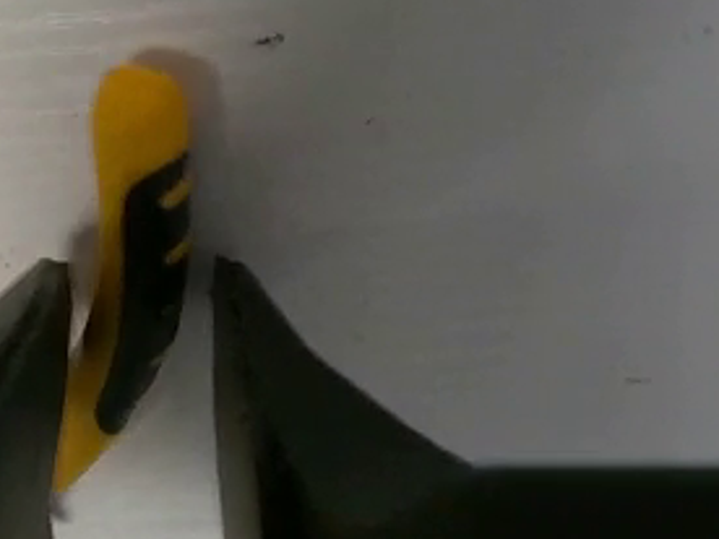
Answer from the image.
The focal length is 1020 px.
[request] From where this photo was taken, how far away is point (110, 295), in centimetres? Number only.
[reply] 14.0
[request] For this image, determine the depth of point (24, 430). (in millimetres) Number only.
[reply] 105
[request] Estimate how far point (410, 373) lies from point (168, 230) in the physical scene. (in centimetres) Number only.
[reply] 4.6
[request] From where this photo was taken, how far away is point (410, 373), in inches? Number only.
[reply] 6.3
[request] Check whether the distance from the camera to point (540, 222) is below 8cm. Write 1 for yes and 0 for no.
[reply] 0
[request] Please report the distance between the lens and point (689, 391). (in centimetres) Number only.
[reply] 15.9
